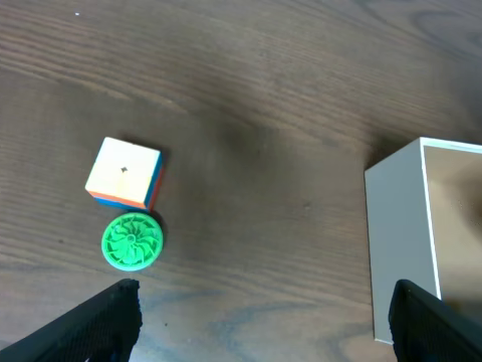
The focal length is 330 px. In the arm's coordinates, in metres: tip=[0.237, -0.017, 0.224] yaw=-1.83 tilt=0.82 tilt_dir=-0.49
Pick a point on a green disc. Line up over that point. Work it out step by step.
Green disc: pixel (132, 237)
Going straight down, the gripper lands at: (200, 294)
Gap right in the picture ≈ -0.065 m
Gap up in the picture ≈ 0.047 m
Picture right, in the arm's axes = (cos(yaw), sin(yaw)) = (cos(-1.83), sin(-1.83)) = (-0.256, -0.967)
Picture up, in the arm's axes = (-sin(yaw), cos(yaw)) = (0.967, -0.256)
Move = gap right × picture right + gap up × picture up = -0.065 × (-0.256, -0.967) + 0.047 × (0.967, -0.256) = (0.062, 0.051) m
New position = tip + move = (0.237, -0.017) + (0.062, 0.051) = (0.299, 0.034) m
Distance to move = √(0.062² + 0.051²) = 0.080 m
Already lined up (within 0.02 m)? 0.080 ≥ 0.02, so no
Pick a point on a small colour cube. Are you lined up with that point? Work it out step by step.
Small colour cube: pixel (123, 182)
Going straight down, the gripper lands at: (200, 294)
Gap right in the picture ≈ -0.075 m
Gap up in the picture ≈ 0.089 m
Picture right, in the arm's axes = (cos(yaw), sin(yaw)) = (cos(-1.83), sin(-1.83)) = (-0.256, -0.967)
Picture up, in the arm's axes = (-sin(yaw), cos(yaw)) = (0.967, -0.256)
Move = gap right × picture right + gap up × picture up = -0.075 × (-0.256, -0.967) + 0.089 × (0.967, -0.256) = (0.105, 0.050) m
New position = tip + move = (0.237, -0.017) + (0.105, 0.050) = (0.342, 0.033) m
Distance to move = √(0.105² + 0.050²) = 0.116 m
Lined up (within 0.02 m)? 0.116 ≥ 0.02, so no
